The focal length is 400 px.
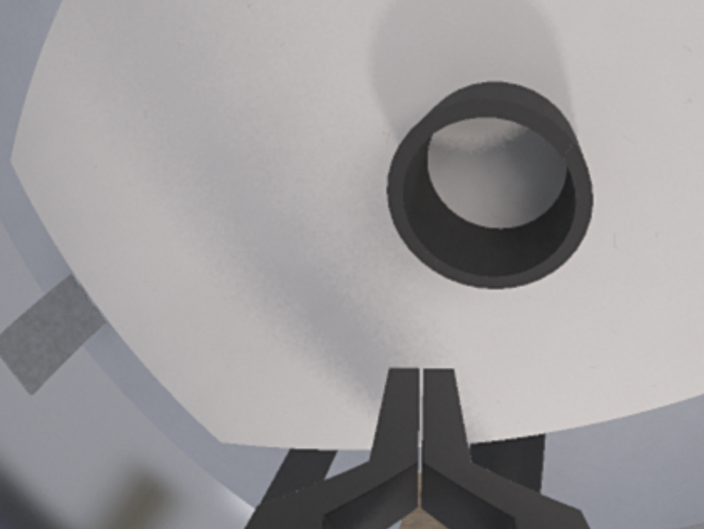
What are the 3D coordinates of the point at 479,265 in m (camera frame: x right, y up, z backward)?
(0.062, -0.001, -0.190)

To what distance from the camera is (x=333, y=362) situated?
13.75 inches

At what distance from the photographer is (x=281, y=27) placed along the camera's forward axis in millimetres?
200

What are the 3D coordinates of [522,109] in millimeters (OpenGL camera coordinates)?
(64, 58, -134)

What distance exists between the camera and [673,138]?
0.147 m

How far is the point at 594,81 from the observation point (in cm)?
15.2

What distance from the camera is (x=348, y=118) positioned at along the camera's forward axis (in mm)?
216

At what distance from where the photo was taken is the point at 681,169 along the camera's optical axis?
6.04 inches

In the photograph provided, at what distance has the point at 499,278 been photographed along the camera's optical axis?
18.0 centimetres

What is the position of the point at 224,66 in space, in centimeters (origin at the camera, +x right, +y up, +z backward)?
(-8.5, 12.3, -22.8)

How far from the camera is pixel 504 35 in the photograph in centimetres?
15.9

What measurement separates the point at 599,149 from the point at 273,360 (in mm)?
335

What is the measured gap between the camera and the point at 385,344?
30.9 centimetres
